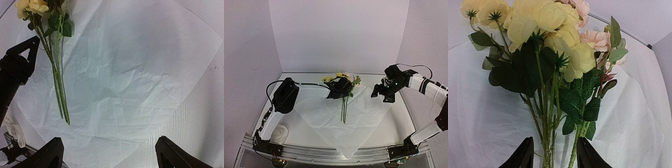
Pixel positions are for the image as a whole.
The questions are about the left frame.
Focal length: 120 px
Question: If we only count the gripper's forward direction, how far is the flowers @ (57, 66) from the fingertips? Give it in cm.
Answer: About 21.9 centimetres.

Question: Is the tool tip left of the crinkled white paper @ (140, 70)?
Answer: yes

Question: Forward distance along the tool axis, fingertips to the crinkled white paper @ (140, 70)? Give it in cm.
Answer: Approx. 15.1 centimetres.

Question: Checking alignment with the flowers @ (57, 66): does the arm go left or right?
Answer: The flowers @ (57, 66)? left.

